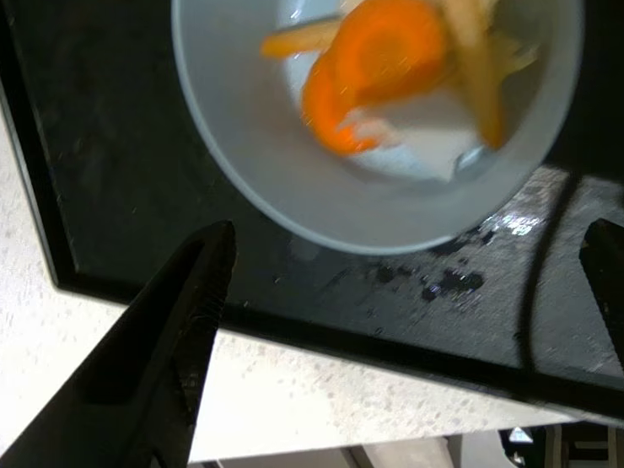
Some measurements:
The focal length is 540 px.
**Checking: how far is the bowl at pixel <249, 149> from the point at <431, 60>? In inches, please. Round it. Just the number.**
3

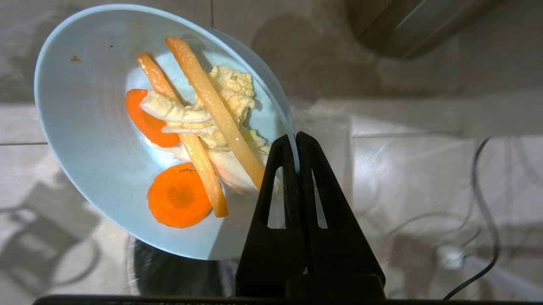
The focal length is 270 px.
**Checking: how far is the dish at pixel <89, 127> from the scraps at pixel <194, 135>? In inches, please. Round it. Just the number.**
2

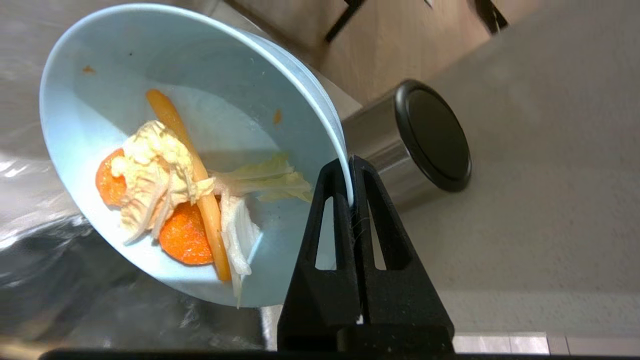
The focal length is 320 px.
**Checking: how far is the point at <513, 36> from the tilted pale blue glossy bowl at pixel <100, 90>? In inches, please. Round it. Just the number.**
34

